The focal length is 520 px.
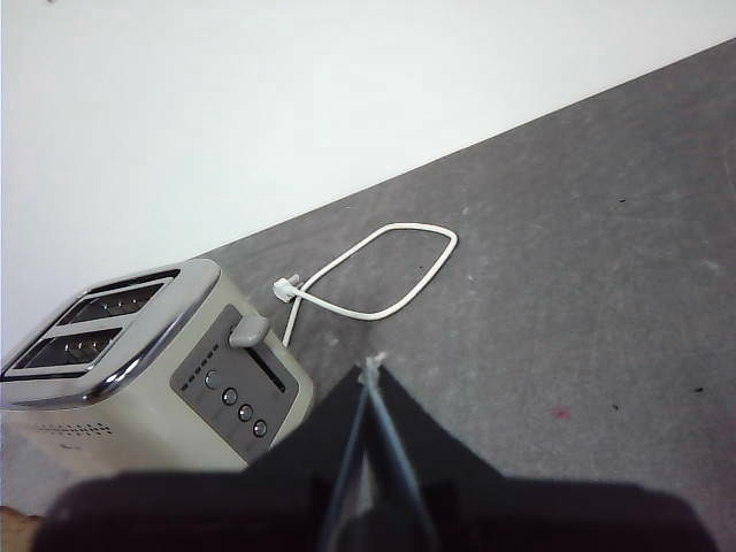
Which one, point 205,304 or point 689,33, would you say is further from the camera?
point 689,33

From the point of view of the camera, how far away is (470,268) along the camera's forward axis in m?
0.559

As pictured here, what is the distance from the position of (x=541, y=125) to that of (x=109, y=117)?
675 millimetres

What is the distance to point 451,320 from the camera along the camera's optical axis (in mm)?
508

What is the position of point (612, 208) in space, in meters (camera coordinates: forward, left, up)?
(0.522, -0.236, 0.066)

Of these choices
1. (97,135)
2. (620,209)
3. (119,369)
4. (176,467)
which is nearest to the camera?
(119,369)

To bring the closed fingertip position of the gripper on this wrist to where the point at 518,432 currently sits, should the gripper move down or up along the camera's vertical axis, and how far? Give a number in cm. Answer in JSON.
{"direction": "down", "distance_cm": 9.0}

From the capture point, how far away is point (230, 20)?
731 mm

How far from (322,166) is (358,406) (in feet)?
2.581

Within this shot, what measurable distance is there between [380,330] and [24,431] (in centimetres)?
33.2

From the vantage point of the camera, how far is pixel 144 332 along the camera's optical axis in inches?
14.72

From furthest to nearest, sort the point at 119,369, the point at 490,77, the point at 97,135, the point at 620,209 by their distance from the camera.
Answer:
the point at 97,135
the point at 490,77
the point at 620,209
the point at 119,369

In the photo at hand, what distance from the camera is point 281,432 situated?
43.6cm

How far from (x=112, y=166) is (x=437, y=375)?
72.9 cm

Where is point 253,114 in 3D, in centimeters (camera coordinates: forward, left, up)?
(81.4, 19.3, 25.1)

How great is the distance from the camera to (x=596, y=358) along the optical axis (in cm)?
39.6

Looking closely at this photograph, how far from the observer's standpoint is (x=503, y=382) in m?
0.420

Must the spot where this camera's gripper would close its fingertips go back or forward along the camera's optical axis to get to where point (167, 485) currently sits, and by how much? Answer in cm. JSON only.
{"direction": "back", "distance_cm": 7.8}

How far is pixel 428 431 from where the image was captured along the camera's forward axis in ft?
0.310

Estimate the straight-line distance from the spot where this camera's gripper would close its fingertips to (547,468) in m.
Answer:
0.264

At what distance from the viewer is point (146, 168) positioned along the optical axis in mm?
897

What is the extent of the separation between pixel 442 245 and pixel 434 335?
0.499 feet

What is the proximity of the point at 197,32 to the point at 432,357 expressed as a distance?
587 mm

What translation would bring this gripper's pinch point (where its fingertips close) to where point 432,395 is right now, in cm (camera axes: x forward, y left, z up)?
(31.1, -4.8, -7.8)

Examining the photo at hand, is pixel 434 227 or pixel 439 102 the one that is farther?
pixel 439 102

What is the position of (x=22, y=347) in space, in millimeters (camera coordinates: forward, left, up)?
(474, 323, -67)

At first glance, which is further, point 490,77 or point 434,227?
point 490,77
